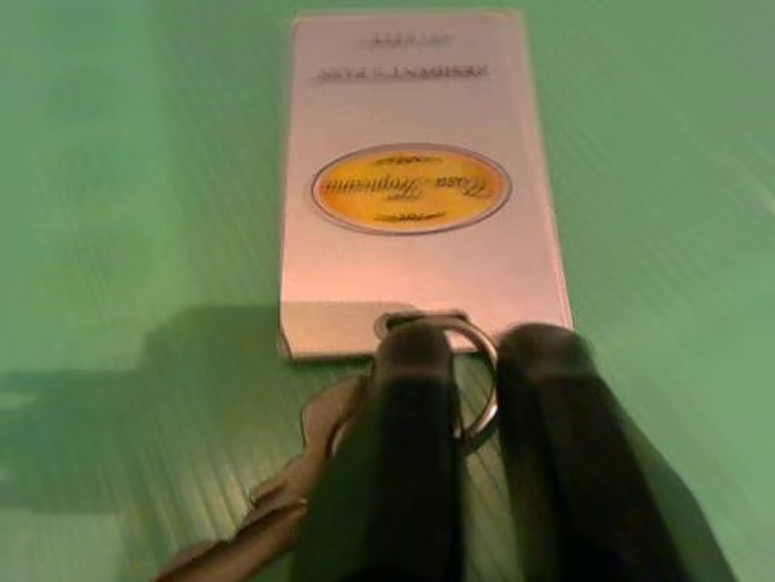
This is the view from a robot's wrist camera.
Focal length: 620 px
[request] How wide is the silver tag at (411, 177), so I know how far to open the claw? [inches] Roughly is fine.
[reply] 2 inches
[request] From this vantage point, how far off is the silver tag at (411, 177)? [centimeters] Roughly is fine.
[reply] 11 centimeters
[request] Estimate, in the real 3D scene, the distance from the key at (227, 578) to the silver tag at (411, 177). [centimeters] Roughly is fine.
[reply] 7 centimeters
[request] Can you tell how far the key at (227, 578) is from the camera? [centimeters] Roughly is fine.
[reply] 9 centimeters
